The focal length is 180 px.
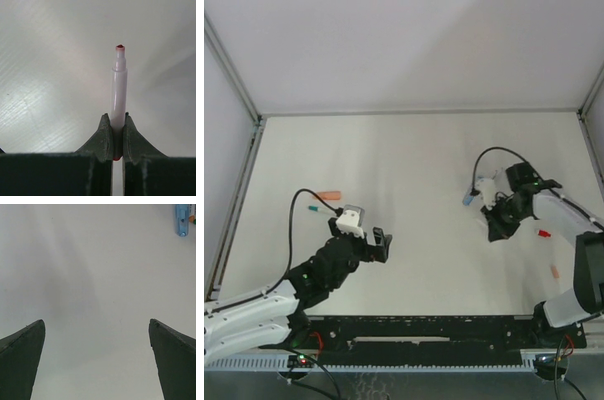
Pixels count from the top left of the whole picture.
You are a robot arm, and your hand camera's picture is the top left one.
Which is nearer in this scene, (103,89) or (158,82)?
(158,82)

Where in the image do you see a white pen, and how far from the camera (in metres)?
(118, 89), 0.095 metres

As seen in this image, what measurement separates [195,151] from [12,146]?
0.773ft

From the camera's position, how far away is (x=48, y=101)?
0.208 meters

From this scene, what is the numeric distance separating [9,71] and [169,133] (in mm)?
186

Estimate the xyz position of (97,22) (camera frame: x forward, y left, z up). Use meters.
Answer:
(0.156, 0.000, 0.066)

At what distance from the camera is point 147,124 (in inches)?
7.09

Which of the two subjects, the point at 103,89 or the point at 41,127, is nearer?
the point at 103,89

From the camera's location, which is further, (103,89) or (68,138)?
(68,138)

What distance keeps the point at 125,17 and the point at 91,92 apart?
7.9 cm

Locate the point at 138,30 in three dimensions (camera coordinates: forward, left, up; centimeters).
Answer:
(14.7, -3.5, 5.8)

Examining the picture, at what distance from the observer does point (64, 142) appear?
0.741 feet

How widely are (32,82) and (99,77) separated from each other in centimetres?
7.8

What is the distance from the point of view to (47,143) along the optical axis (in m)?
0.235

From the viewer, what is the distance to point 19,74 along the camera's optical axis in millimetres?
205

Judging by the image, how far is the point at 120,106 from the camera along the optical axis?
10.2cm

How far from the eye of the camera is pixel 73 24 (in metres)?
0.163

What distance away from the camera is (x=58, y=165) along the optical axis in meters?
0.034
